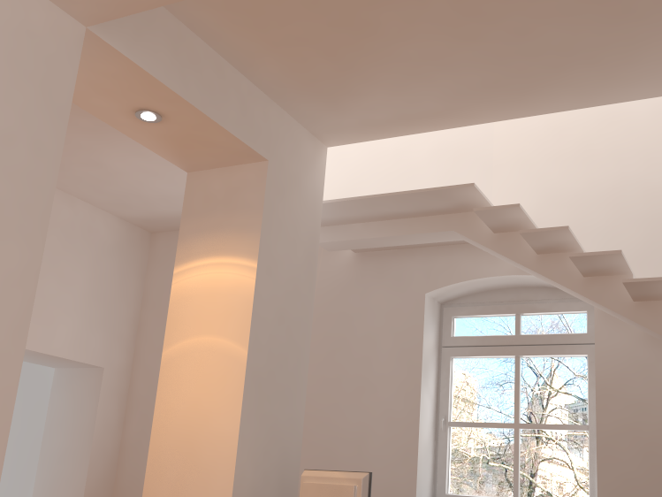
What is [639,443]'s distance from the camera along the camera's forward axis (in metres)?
5.14

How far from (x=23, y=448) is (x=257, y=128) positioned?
4.80 metres

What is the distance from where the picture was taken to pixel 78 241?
22.9 feet

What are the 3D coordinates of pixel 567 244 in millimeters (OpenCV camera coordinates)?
(1500, -25, 4925)

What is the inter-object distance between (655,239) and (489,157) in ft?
4.81

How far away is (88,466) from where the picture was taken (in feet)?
22.5

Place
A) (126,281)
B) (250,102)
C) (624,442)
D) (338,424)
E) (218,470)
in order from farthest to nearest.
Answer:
1. (126,281)
2. (338,424)
3. (624,442)
4. (250,102)
5. (218,470)

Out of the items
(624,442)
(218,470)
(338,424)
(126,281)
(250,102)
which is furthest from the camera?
(126,281)

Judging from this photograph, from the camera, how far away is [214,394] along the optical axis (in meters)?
4.53

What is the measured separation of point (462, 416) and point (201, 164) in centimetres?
427

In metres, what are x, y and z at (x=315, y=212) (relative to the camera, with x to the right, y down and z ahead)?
(-0.10, -0.24, 5.35)

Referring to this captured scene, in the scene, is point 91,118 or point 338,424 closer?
point 91,118

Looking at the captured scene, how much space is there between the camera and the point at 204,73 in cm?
436

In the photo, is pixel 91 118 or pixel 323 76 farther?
pixel 91 118

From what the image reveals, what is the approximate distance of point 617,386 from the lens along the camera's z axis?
5312 mm

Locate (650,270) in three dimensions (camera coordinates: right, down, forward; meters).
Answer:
(2.25, 0.15, 5.44)

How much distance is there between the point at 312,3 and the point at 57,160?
4.87 ft

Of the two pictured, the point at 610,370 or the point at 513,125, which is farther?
the point at 513,125

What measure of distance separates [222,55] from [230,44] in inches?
5.3

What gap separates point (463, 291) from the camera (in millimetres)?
6310

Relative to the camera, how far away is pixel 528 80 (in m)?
4.48

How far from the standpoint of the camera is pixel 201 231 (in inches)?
195

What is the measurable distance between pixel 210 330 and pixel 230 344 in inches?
7.0
